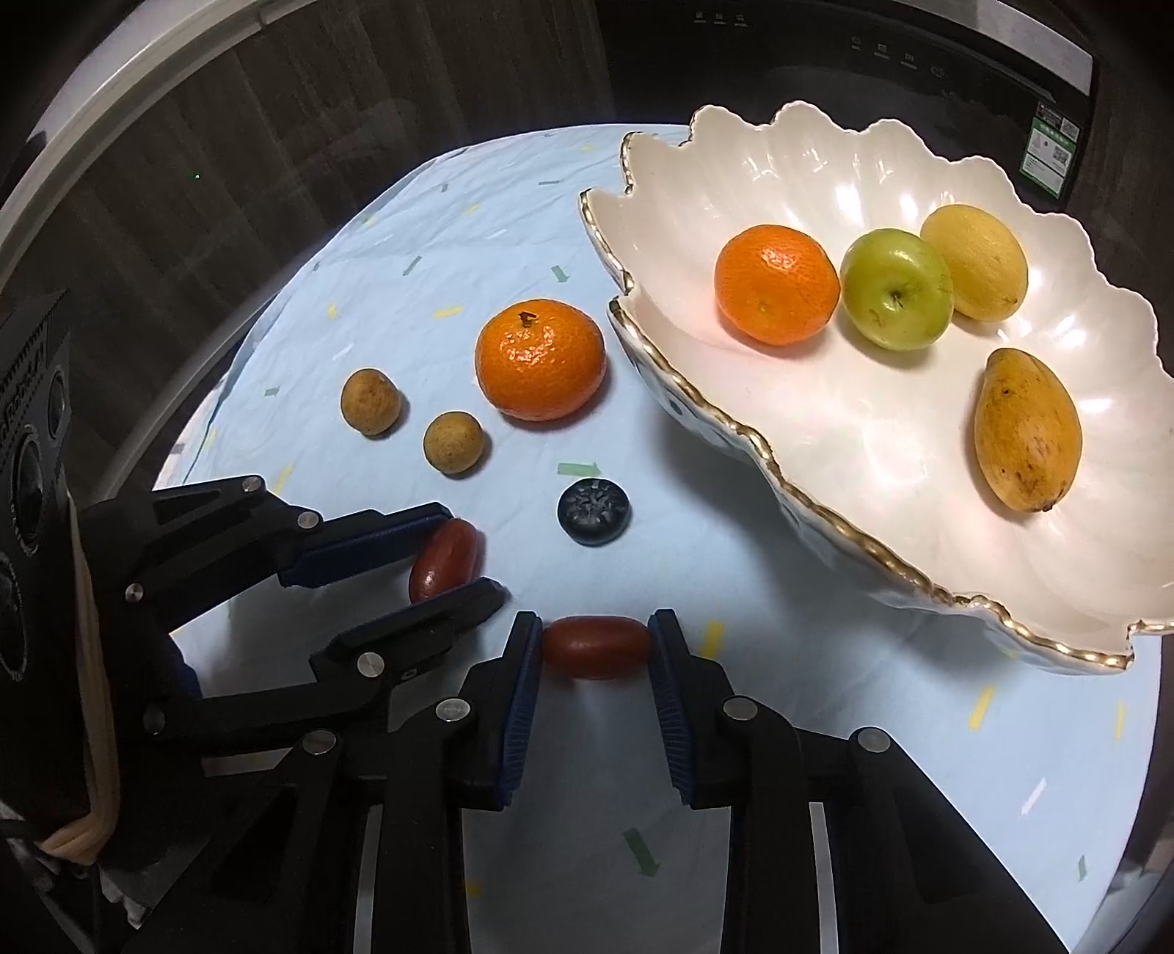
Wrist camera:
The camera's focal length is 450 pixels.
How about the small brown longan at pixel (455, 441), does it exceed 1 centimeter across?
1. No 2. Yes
2.
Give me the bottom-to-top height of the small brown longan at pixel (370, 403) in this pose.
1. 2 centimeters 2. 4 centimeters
1.
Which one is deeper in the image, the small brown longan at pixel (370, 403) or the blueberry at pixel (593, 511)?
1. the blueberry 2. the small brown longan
2.
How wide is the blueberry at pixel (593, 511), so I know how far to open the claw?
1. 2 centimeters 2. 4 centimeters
1.
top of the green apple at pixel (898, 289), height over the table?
5 centimeters.
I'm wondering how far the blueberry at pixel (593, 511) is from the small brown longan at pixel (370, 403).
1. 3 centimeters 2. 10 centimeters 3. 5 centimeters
2.
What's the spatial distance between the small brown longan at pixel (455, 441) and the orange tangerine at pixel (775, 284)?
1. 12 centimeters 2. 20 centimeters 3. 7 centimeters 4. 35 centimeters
1.
